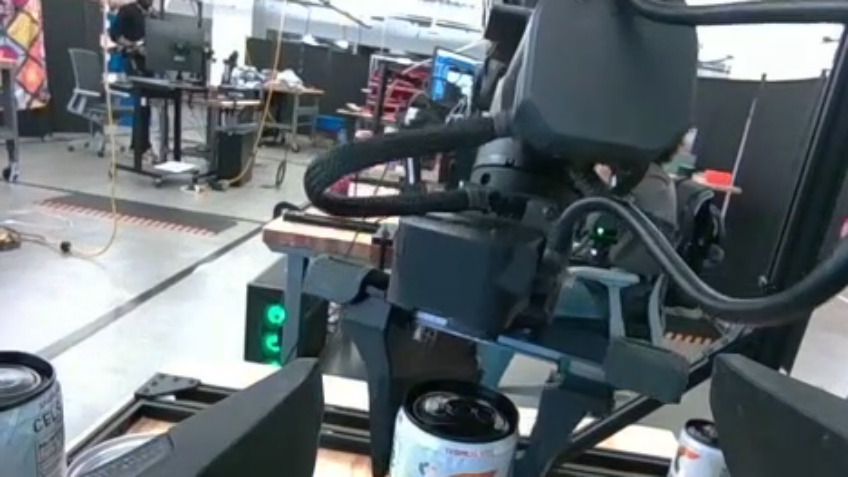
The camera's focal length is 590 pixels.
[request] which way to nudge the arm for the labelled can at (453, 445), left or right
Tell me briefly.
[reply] Left!
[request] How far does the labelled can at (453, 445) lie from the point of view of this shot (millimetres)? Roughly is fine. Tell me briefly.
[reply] The labelled can at (453, 445) sits about 251 millimetres away.
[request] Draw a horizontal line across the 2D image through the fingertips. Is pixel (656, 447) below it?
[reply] Yes.
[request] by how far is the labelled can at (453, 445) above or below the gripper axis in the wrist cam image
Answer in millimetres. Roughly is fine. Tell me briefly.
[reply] Estimate: 94 millimetres down.
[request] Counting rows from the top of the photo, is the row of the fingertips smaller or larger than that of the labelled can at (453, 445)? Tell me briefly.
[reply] The row number is smaller for the fingertips.
